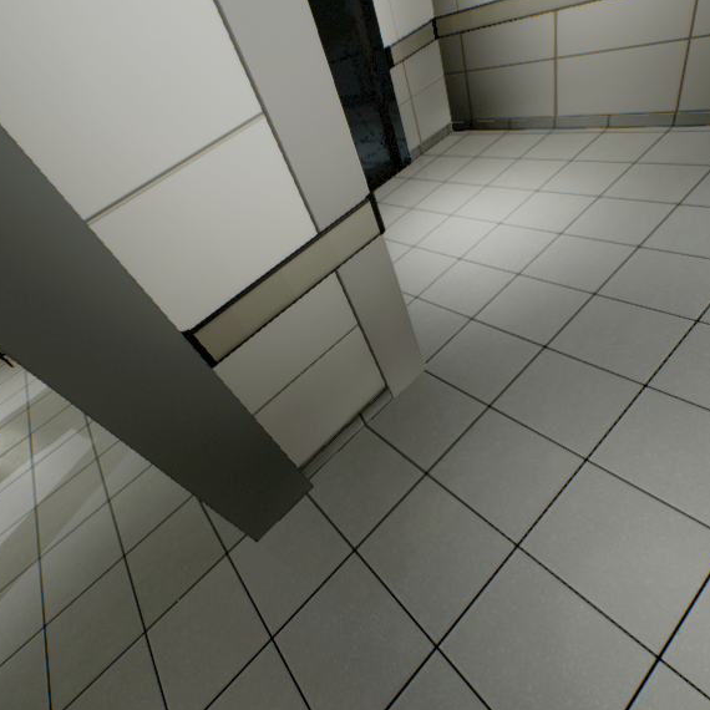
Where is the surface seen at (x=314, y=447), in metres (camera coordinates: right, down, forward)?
(-0.23, 0.51, 2.17)

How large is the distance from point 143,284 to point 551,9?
13.6ft

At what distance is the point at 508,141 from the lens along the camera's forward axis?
4247 millimetres

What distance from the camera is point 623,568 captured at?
1.51 meters

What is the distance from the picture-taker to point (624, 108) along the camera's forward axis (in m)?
3.56

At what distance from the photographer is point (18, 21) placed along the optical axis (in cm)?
92

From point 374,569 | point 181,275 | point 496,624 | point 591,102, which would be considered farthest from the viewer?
point 591,102

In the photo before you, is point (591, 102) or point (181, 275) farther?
point (591, 102)

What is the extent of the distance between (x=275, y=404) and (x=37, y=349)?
3.15 ft

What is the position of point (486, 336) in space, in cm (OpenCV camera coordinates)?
(81, -11, 250)

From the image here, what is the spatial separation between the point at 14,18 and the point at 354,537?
2105 mm

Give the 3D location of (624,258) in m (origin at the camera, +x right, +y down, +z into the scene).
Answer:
(1.68, -0.61, 2.56)

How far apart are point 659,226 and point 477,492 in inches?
85.8

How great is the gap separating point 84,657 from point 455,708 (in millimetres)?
1798

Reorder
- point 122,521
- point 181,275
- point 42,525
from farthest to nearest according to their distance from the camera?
point 42,525 > point 122,521 > point 181,275

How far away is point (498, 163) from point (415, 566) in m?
3.77

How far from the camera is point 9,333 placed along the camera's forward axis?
42.3 inches

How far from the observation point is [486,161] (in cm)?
411

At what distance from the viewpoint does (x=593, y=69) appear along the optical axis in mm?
3524

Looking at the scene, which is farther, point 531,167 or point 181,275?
point 531,167

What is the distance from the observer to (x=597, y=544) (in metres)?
1.58

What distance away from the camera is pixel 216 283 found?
4.82ft

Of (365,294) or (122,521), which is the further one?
(122,521)
